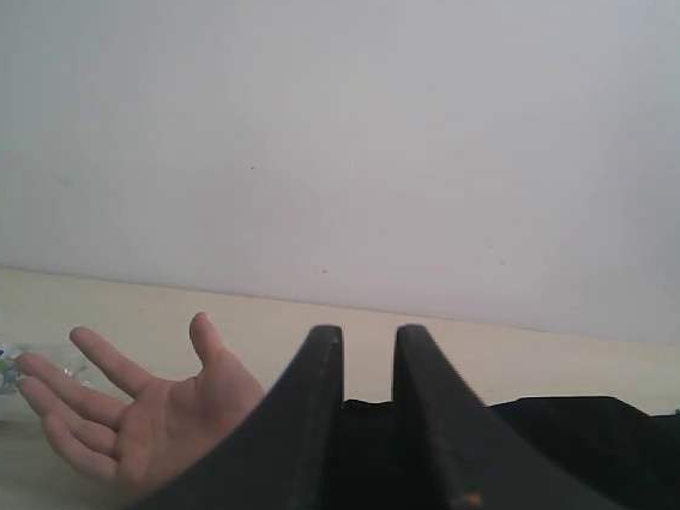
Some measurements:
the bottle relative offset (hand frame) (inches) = 10.7 left, 9.0 down, 10.8 forward
